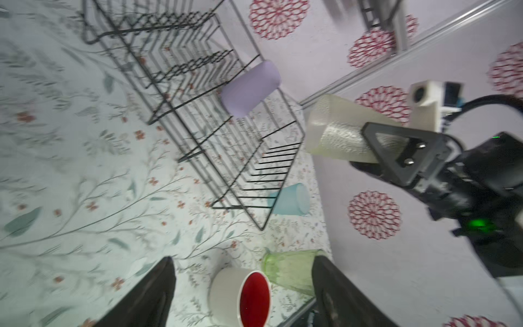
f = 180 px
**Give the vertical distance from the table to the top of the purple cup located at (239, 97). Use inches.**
6.1 inches

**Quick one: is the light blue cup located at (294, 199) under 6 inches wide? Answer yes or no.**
yes

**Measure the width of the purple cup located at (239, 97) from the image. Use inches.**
3.0 inches

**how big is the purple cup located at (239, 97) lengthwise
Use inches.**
6.0 inches

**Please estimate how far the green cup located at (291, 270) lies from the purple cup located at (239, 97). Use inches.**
14.9 inches

